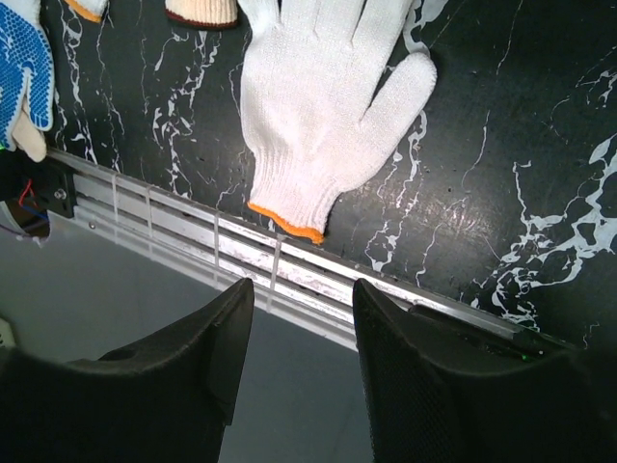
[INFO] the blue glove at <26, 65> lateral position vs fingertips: left by 29 cm
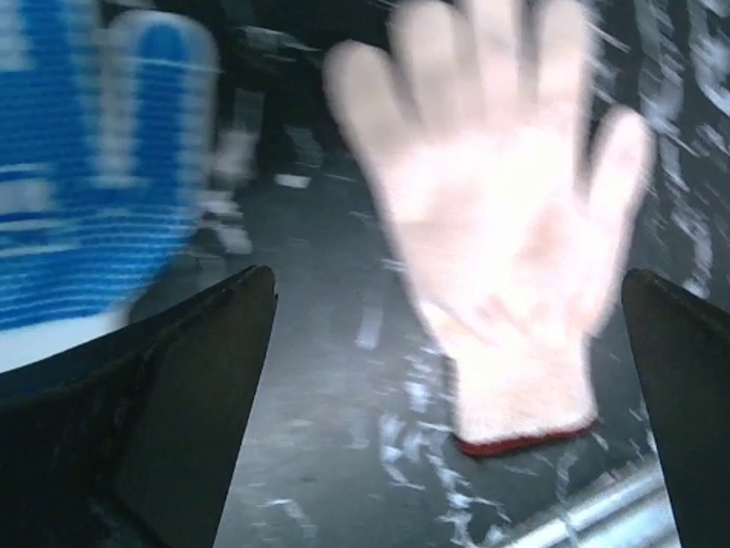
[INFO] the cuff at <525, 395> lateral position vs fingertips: right by 4 cm
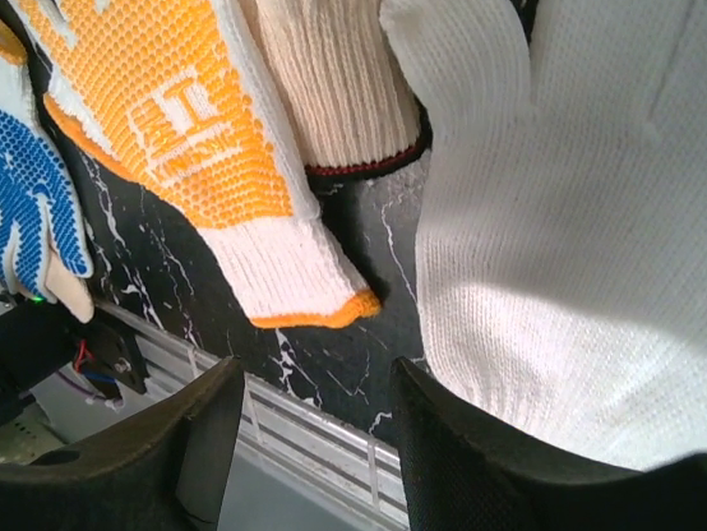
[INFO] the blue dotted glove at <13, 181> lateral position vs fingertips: left by 20 cm
